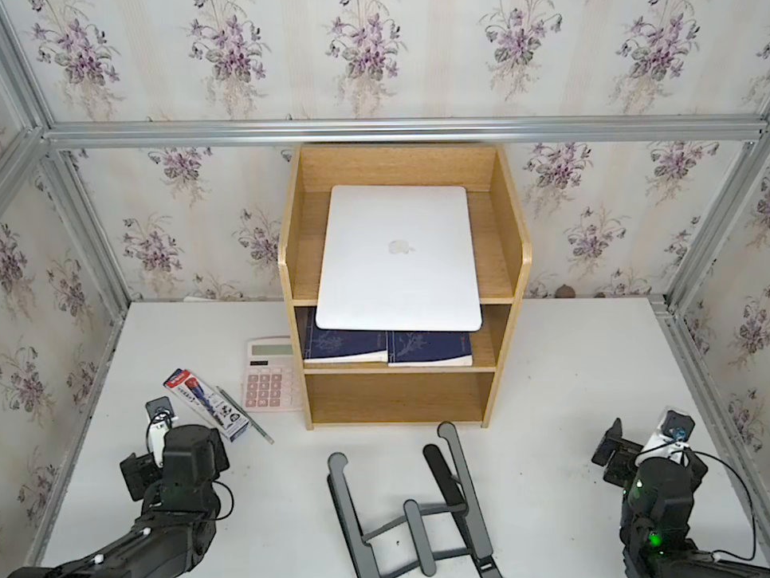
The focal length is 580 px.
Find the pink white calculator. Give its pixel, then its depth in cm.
(270, 375), 108.1 cm
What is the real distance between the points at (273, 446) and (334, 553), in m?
0.23
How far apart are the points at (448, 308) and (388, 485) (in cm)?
35.0
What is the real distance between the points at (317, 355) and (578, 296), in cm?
65.0
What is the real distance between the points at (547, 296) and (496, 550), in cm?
59.7
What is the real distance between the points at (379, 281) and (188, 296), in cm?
61.6
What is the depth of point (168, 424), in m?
0.78
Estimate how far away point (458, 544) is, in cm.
89.8
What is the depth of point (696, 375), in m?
1.14
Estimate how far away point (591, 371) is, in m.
1.11
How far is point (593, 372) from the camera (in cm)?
111.5
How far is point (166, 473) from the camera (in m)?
0.70
